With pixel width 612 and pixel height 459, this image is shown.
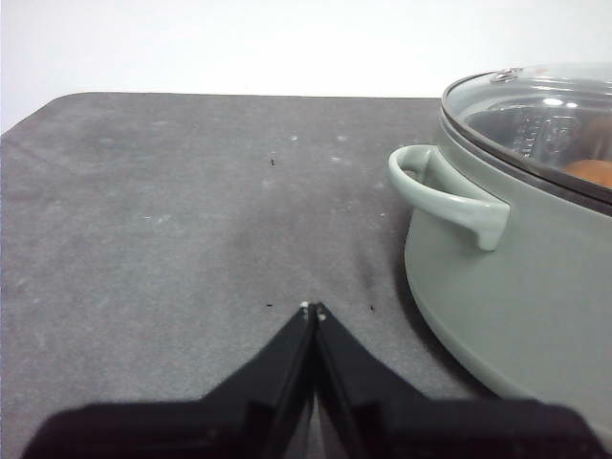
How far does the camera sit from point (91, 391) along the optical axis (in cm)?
24.9

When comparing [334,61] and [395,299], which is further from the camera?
[334,61]

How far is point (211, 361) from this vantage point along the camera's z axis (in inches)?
10.57

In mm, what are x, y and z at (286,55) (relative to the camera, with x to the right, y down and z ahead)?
(-44, -287, 716)

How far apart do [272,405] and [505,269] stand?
0.160 meters

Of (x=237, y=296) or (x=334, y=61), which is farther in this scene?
(x=334, y=61)

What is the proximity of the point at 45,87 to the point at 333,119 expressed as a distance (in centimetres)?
48.3

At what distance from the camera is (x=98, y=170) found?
19.05 inches

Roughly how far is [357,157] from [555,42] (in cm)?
45.2

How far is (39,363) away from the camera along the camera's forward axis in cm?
26.4

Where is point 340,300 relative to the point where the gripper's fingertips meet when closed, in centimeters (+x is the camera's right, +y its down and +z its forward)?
(2.0, 2.5, 18.6)

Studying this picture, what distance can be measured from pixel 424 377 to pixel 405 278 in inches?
3.64

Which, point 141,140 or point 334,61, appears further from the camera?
point 334,61

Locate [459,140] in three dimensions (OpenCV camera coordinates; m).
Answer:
(0.075, -0.046, 0.224)

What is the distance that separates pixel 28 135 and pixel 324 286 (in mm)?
476

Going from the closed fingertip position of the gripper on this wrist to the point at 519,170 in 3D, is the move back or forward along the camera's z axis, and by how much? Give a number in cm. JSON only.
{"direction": "forward", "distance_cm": 5.5}

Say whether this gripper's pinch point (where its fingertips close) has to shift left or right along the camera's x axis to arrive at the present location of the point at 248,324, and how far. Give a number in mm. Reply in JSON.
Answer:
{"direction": "left", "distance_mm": 44}

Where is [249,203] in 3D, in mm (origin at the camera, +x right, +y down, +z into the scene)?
(-64, -27, 434)

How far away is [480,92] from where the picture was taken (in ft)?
0.982

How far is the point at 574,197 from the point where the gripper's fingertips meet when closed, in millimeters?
116

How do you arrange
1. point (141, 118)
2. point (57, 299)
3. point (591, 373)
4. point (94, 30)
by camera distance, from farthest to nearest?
point (94, 30), point (141, 118), point (57, 299), point (591, 373)

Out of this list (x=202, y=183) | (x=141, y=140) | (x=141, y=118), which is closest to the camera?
(x=202, y=183)

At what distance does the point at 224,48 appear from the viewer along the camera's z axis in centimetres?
70.6

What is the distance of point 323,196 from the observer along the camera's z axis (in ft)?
1.477

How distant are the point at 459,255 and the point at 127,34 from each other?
0.674 m

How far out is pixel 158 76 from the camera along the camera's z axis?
0.723m

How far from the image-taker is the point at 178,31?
0.689 m
